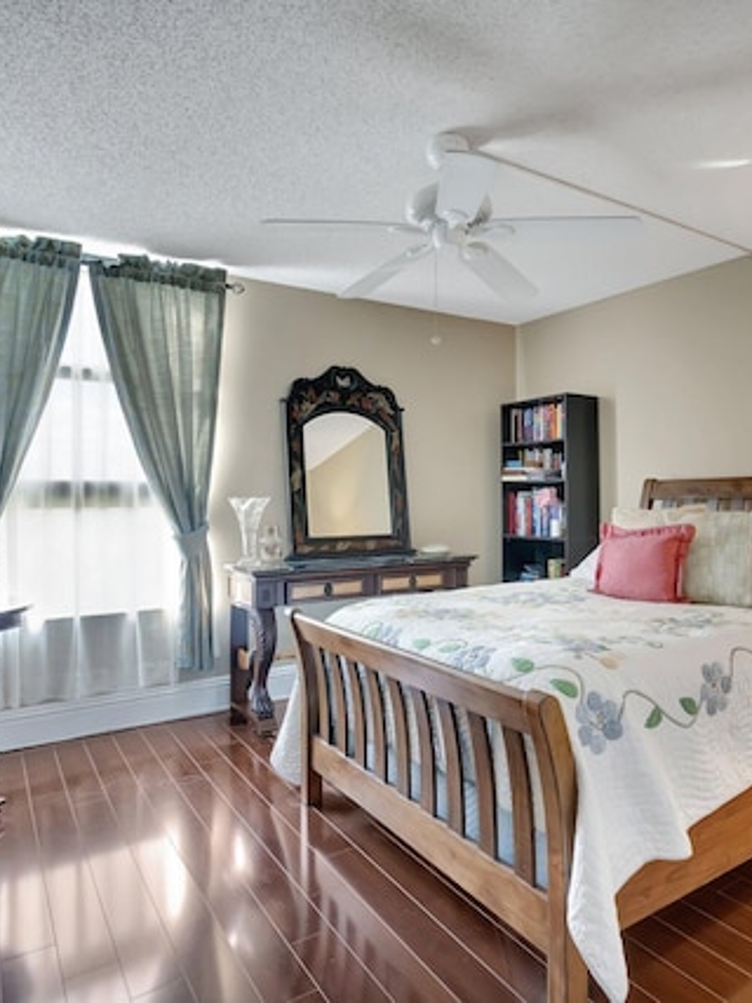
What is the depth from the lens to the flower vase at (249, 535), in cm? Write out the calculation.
Edges: (249, 497), (249, 566)
Physical size parallel to the image plane ≈ 39.0 cm
Size in pixels = 566 - 497 = 69 px
Focal length ≈ 690 px
Depth = focal length * physical size / size in pixels = 690 * 39.0 / 69 = 390.0 cm
